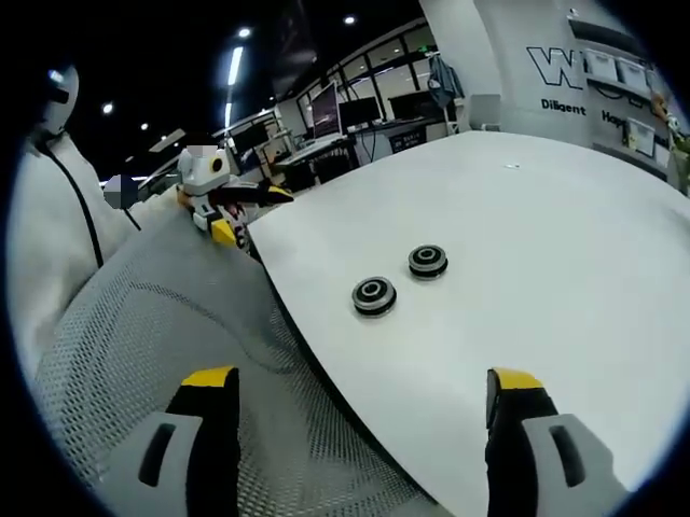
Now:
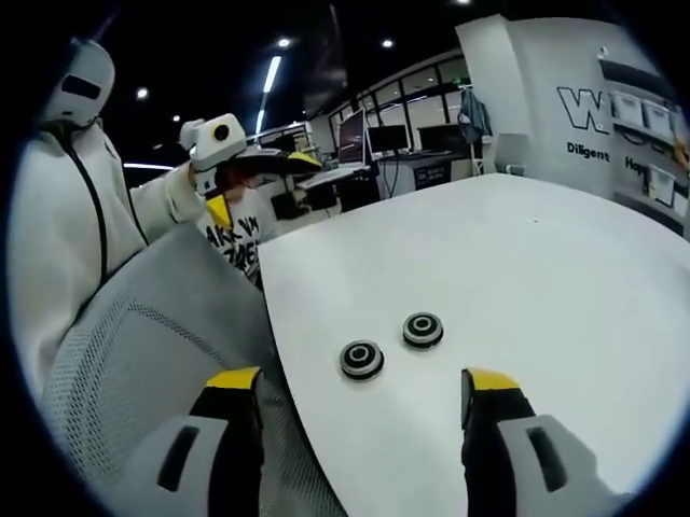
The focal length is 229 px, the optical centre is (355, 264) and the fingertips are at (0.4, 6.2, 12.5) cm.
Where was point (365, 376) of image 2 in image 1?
[379, 310]
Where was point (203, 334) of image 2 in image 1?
[207, 304]
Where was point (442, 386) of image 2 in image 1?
[454, 316]
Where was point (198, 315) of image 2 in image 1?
[202, 285]
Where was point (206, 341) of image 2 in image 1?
[211, 310]
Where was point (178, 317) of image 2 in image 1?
[181, 289]
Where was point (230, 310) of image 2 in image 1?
[232, 280]
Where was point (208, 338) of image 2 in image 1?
[213, 307]
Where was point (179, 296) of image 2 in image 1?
[180, 271]
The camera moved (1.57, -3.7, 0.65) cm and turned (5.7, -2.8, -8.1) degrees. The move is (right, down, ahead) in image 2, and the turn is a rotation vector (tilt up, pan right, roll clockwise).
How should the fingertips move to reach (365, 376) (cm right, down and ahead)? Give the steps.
In image 1: (379, 310)
Lens distortion: too large to triangulate
Depth ≈ 19.7 cm
Right of the camera ≈ 0.9 cm
Down from the camera ≈ 10.5 cm
From the fingertips = (right, down, depth) - fingertips = (0.9, 10.5, 19.7) - (0.4, 6.2, 12.5) = (0.5, 4.3, 7.2) cm
Is that point where the fingertips would close? no
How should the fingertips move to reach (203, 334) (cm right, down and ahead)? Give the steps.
In image 1: (207, 304)
Lens distortion: too large to triangulate
Depth ≈ 19.2 cm
Right of the camera ≈ -15.8 cm
Down from the camera ≈ 7.3 cm
From the fingertips = (right, down, depth) - fingertips = (-15.8, 7.3, 19.2) - (0.4, 6.2, 12.5) = (-16.2, 1.1, 6.7) cm
Is that point where the fingertips would close? no
